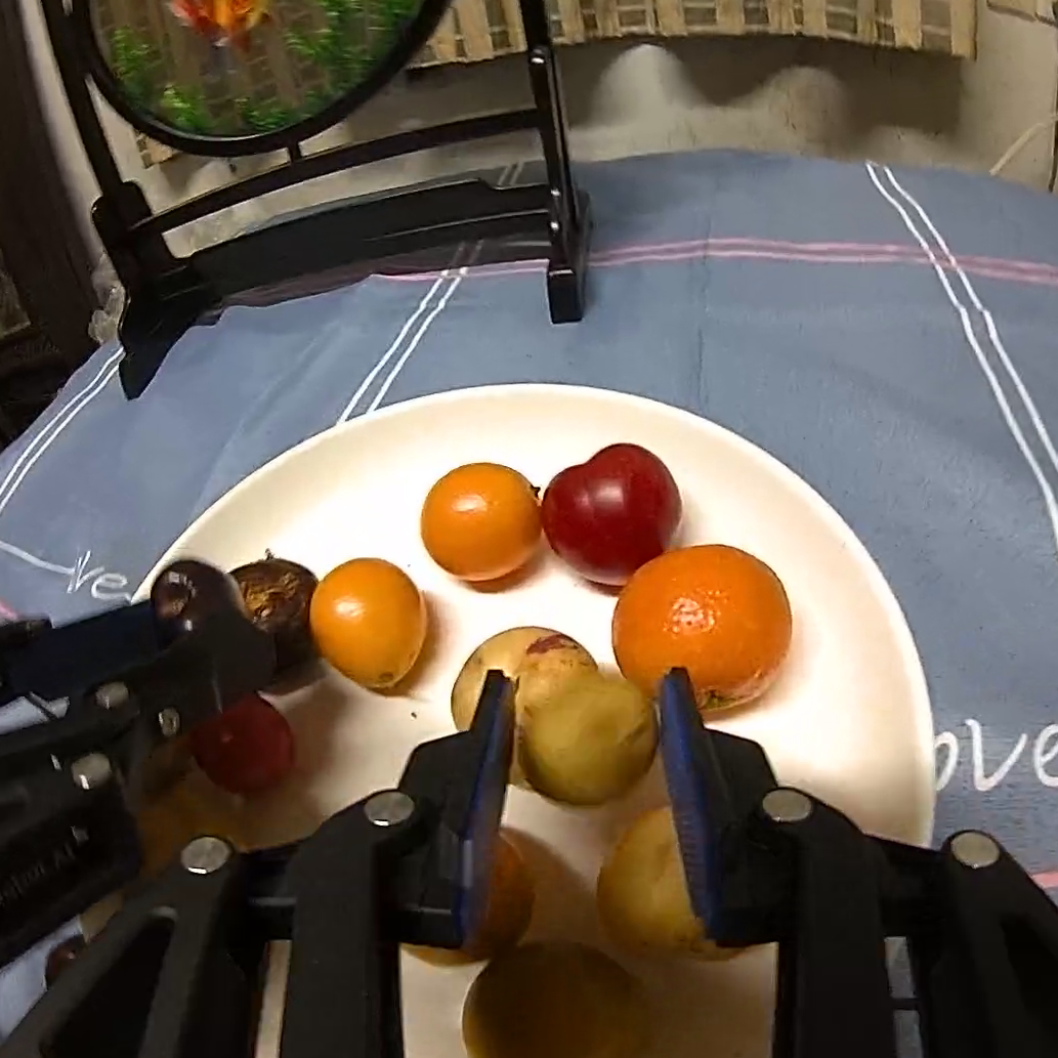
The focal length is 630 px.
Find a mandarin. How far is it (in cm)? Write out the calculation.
Location: (709, 611)
Endpoints: (618, 600), (787, 648)
Size in pixels = √((787 - 618)² + (648 - 600)²) = 176 px
Actual size ≈ 4.3 cm
Depth = focal length · actual size / size in pixels = 630 · 4.3 / 176 = 15.4 cm
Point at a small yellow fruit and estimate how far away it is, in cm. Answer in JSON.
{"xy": [555, 1023], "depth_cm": 8.9}
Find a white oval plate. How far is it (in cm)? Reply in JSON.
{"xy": [845, 722], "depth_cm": 14.6}
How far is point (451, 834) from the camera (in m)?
0.075
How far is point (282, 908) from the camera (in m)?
0.062
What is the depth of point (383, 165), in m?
0.933
